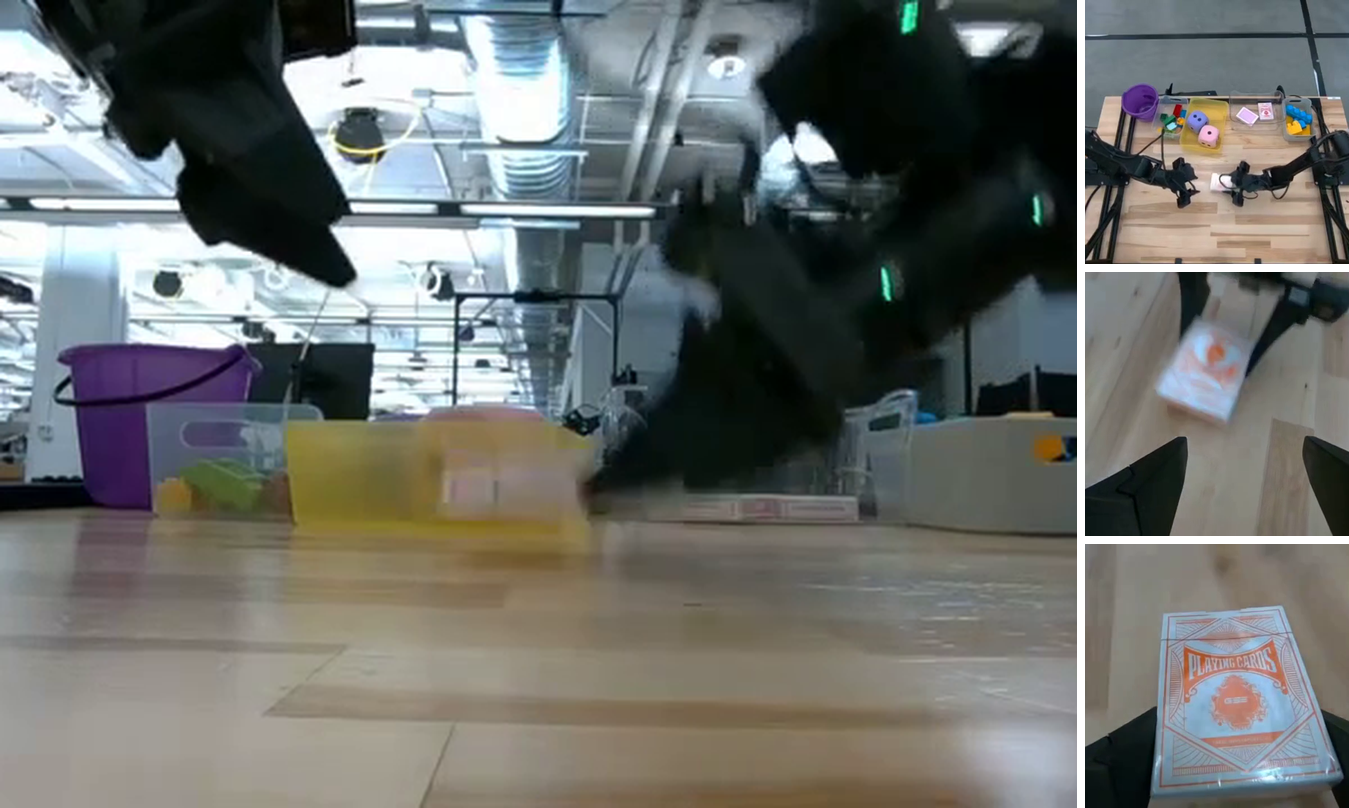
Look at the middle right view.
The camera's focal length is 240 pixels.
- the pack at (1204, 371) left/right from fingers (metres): left 0.032
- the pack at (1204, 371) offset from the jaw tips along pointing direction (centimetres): 11.7
